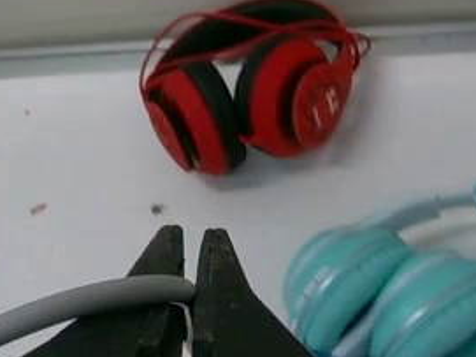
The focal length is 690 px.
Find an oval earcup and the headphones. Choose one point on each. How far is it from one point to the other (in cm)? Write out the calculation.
Oval earcup: pixel (273, 71), depth ≈ 47.4 cm
Headphones: pixel (285, 108), depth ≈ 47.6 cm
Difference across the image ≈ 2.7 cm
Depth difference = 47.6 - 47.4 = 0.2 cm
Straight-line distance = √(difference across the image² + depth difference²) = √(2.7² + 0.2²) = 2.7 cm
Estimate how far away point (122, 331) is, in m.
0.088
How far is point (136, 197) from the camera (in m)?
0.556
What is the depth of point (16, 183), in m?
0.607
